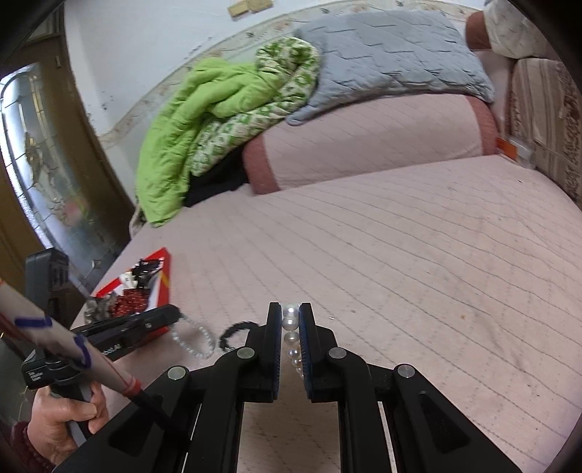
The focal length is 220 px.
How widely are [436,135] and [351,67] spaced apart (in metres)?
0.29

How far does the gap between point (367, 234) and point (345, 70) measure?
1.496ft

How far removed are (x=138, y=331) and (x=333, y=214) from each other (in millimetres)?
366

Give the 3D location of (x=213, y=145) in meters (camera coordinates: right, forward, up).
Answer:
(-0.229, 0.615, 0.326)

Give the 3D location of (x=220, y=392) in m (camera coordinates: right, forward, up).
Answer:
(-0.020, 0.054, -0.041)

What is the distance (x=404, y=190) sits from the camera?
0.40 metres

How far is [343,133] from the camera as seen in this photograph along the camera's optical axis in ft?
1.67

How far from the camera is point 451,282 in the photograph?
0.21 m

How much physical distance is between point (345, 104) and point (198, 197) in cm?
55.1

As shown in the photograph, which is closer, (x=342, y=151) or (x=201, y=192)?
(x=342, y=151)

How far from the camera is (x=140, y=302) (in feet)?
1.14

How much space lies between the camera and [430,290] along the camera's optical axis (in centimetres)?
21.8

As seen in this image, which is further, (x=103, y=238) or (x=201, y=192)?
(x=103, y=238)

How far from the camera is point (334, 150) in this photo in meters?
0.54

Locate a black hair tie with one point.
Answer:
[236, 329]

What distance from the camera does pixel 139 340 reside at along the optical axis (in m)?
0.15

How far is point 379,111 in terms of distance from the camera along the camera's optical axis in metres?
0.47

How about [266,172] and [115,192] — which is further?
[115,192]

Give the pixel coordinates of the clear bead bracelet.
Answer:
[193, 342]
